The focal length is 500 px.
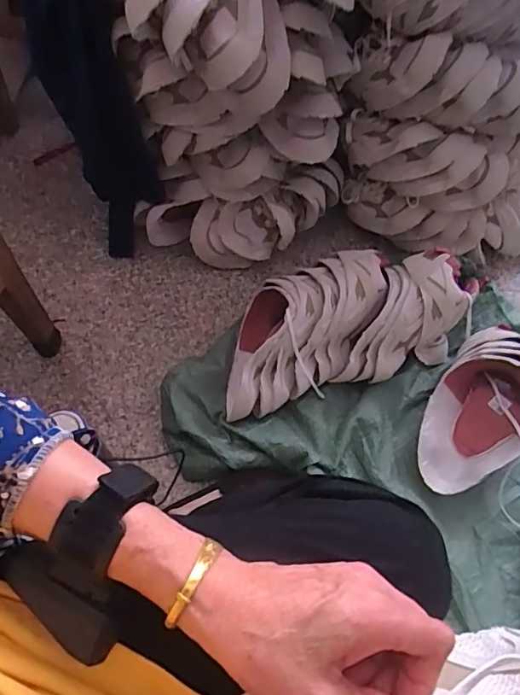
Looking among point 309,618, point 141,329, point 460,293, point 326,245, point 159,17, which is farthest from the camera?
point 326,245

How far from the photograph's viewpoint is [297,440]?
31.60 inches

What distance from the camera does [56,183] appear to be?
4.145 feet

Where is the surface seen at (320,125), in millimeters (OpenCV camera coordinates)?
(103, -380, 865)

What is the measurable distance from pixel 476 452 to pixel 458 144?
0.571 meters

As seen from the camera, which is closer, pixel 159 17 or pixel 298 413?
pixel 159 17

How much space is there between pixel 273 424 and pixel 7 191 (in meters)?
0.942

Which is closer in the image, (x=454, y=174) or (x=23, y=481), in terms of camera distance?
(x=23, y=481)

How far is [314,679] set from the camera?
0.793ft

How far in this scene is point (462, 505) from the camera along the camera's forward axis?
0.811 metres

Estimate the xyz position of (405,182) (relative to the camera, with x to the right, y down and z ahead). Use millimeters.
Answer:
(297, -337, 1027)

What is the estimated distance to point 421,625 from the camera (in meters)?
0.261

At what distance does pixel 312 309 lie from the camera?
0.829 meters

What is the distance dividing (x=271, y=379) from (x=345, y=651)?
1.917 feet

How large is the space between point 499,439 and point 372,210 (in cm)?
53.7

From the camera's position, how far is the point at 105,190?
3.793 feet

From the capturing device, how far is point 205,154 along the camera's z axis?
0.954 m

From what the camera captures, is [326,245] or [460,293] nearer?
[460,293]

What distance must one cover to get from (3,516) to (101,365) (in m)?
0.680

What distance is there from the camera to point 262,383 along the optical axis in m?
0.818

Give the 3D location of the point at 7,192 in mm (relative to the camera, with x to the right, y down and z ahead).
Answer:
(-633, -387, 1261)

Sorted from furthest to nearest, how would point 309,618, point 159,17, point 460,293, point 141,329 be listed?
point 141,329
point 460,293
point 159,17
point 309,618

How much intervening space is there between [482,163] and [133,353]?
0.764m
